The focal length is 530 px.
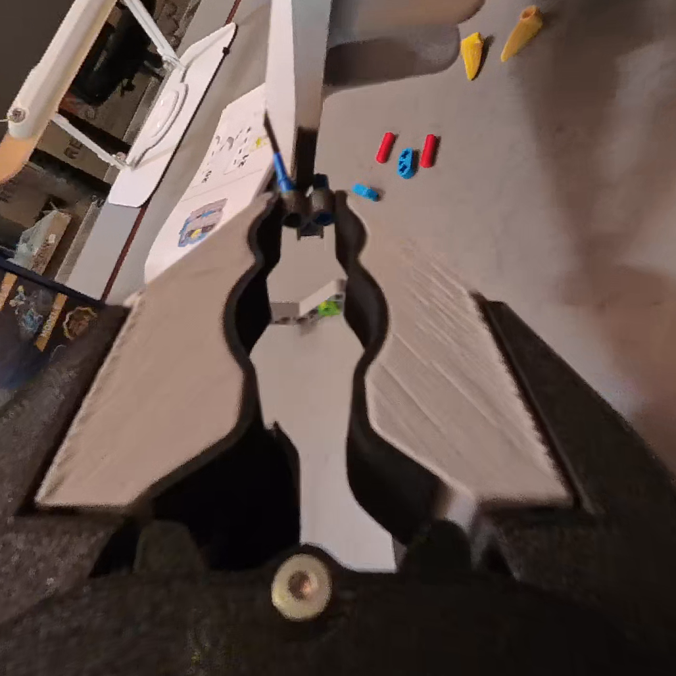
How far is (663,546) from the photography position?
66mm

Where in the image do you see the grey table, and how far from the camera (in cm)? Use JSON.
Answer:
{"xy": [636, 228], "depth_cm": 15.6}

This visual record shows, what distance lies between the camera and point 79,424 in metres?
0.073

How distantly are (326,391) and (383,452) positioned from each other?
156 millimetres

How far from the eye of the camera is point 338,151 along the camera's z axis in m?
0.285

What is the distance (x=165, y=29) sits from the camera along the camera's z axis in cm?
272.4

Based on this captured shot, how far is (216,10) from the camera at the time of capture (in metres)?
0.603

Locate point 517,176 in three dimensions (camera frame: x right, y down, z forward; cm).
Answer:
(6.6, -6.1, 19.2)

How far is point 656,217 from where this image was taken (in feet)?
0.500

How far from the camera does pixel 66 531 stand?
0.207 ft

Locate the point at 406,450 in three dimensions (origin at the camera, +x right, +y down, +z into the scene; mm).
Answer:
(9, 13, 73)

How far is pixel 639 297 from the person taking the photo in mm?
150
